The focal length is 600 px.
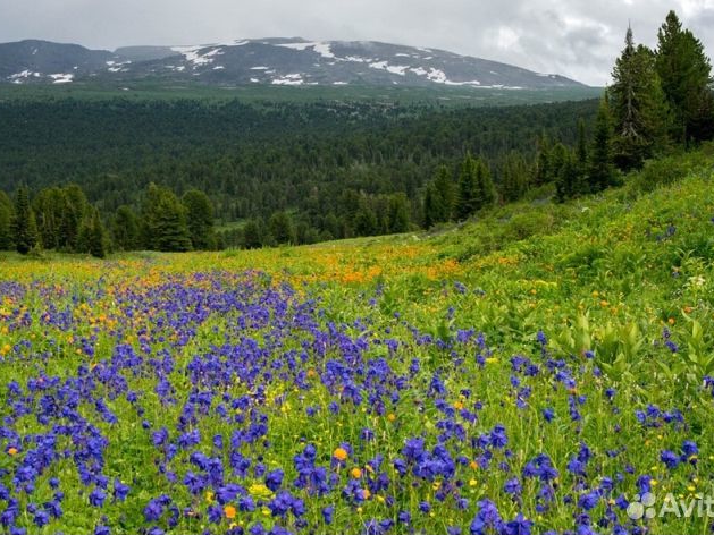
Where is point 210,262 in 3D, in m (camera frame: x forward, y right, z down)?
(25.94, -6.31, -0.22)

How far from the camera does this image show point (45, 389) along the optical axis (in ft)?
19.2

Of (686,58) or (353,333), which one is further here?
(686,58)

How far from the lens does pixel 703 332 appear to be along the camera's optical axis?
22.0ft

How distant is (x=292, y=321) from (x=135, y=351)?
241cm

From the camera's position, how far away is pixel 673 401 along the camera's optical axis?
5066mm

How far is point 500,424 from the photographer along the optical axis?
4163 millimetres

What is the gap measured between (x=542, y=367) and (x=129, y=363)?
4.46 meters

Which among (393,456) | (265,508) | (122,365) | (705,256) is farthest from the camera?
(705,256)

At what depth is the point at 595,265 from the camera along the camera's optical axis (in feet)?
35.7

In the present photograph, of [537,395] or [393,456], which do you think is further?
[537,395]

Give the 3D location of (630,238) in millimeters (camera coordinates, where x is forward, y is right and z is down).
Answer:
(12294, 5600, -591)

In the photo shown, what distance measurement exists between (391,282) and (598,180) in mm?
37160

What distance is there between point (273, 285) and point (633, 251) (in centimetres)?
799

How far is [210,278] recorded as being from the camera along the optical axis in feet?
52.8

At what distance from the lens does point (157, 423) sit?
205 inches

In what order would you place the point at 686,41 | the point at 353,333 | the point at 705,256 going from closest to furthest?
the point at 353,333 < the point at 705,256 < the point at 686,41

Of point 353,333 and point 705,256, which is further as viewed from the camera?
point 705,256

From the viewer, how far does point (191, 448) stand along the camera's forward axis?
4.69 m

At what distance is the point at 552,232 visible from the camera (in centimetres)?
1676

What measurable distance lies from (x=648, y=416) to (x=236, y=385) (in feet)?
12.4

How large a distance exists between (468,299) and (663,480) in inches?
246

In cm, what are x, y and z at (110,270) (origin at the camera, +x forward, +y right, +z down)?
(2024, -827, 10)
